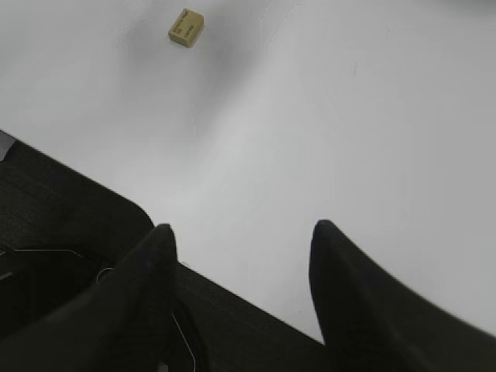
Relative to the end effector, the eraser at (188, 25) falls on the left.
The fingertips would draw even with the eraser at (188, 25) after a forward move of 290 millimetres.
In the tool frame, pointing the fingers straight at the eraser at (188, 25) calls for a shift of 49 millimetres to the left and 50 millimetres up.
